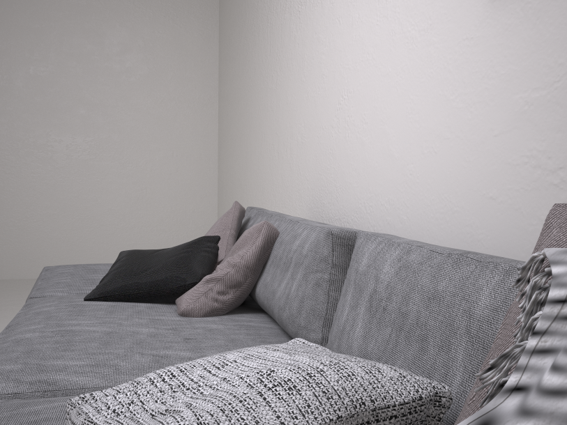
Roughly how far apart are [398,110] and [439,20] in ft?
1.09

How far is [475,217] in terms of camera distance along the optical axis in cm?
145

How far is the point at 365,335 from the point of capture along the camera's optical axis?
1.12 m

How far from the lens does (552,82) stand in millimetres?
1174

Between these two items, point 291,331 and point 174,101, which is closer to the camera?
point 291,331

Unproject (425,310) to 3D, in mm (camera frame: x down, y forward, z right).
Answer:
(154, 964, 224)

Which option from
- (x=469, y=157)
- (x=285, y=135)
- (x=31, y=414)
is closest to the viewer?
(x=31, y=414)

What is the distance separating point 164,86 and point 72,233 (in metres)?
1.61

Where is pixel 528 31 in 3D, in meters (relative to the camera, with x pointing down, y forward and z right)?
(-0.37, 1.25, 0.51)

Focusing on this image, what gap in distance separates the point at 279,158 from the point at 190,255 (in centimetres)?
142

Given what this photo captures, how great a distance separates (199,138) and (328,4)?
11.8 feet

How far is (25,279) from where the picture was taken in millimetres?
5696

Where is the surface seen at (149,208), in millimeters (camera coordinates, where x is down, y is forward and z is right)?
(-37, 5971, -1273)

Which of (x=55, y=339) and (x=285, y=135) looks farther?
(x=285, y=135)

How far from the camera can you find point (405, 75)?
183 cm

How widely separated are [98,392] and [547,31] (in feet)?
3.39

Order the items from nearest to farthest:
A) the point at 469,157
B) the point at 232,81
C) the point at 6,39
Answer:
the point at 469,157, the point at 232,81, the point at 6,39

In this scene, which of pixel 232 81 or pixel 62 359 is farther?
pixel 232 81

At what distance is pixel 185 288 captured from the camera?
80.2 inches

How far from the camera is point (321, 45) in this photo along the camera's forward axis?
268cm

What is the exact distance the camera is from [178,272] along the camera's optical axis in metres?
2.07

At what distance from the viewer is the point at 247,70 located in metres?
4.50

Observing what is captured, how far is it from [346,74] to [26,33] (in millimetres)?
4297
